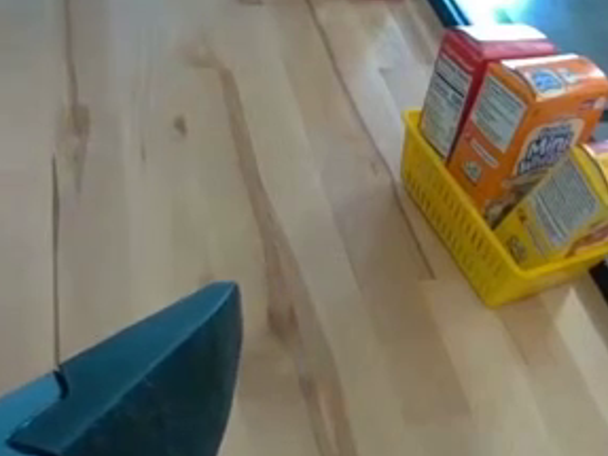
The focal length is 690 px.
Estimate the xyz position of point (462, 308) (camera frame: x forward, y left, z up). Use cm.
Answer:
(44.7, -10.5, -5.3)

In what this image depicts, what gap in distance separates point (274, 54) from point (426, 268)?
24.1 cm

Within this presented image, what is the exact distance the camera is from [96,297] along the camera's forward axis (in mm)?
402

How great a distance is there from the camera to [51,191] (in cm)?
44.6

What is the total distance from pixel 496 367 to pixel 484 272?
61 mm

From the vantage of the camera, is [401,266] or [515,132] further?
[401,266]

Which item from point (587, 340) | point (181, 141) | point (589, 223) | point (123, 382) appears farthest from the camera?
point (181, 141)

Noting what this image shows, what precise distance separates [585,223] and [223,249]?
0.719ft

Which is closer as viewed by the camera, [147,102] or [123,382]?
[123,382]

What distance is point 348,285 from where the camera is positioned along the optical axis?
1.452 ft

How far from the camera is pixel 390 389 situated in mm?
399

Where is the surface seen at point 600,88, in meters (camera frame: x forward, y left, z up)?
(0.398, -0.181, 0.085)

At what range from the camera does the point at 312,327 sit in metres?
0.417

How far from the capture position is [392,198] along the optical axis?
1.649 feet

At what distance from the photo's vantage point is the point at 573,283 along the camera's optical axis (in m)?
0.481

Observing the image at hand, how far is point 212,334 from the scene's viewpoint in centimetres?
9.3

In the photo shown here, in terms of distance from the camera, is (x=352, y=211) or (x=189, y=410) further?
(x=352, y=211)

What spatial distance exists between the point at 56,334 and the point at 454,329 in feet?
0.756

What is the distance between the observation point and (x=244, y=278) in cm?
43.0

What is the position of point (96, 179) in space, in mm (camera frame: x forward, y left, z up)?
(460, 130, 32)

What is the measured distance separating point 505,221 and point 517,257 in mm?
25

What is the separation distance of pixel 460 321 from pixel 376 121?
0.192 meters

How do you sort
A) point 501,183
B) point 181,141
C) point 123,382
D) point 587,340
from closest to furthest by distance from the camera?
point 123,382 < point 501,183 < point 587,340 < point 181,141
